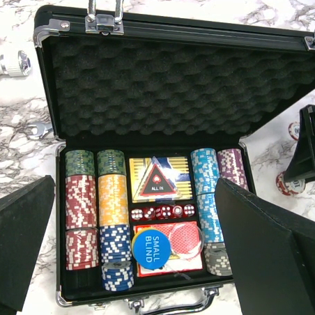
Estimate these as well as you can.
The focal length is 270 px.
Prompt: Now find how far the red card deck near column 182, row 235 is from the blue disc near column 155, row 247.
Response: 4.5 cm

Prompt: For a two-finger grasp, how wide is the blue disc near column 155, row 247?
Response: 5.1 cm

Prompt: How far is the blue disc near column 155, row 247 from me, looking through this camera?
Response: 35.8 cm

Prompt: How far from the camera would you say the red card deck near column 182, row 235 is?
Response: 38.1 cm

